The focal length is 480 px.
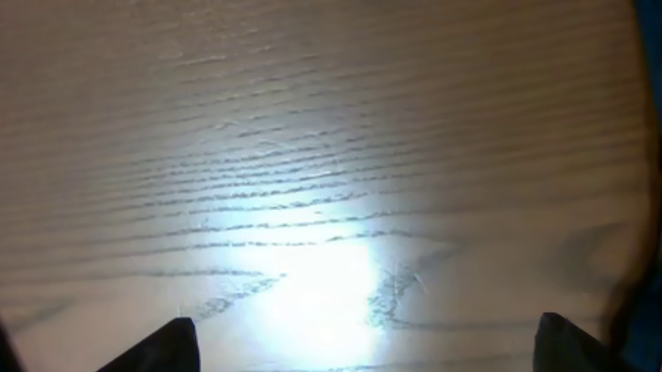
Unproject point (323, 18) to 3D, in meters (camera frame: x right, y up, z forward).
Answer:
(-0.003, 0.067, 0.193)

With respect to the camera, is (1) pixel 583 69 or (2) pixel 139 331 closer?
(1) pixel 583 69

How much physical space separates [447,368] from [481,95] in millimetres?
148

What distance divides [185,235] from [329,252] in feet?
0.22

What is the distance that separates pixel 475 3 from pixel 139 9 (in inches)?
5.27

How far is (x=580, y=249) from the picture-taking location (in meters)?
0.23

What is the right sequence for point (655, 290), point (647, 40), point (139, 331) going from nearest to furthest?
point (647, 40) → point (655, 290) → point (139, 331)

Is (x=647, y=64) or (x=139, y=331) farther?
(x=139, y=331)

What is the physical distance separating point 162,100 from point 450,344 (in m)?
0.18

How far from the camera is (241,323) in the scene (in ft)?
0.82

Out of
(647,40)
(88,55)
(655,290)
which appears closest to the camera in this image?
(647,40)

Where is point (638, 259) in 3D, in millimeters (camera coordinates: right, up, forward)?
(154, -37, 230)

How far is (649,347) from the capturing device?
0.21 metres

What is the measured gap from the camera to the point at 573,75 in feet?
0.65

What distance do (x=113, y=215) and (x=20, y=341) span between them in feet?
0.30

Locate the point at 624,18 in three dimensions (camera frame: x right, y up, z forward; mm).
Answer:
(121, 69, 189)

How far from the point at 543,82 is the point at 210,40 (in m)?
0.14

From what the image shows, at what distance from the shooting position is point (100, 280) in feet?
0.79

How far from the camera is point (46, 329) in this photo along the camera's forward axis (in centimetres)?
25.4

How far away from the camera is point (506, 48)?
195 mm

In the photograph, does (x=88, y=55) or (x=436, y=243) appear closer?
(x=88, y=55)

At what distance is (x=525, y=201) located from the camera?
0.22 m

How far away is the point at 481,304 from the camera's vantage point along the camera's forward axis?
242 millimetres
